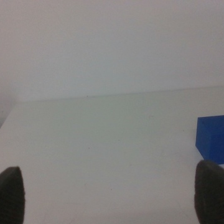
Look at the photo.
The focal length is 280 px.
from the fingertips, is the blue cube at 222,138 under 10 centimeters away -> no
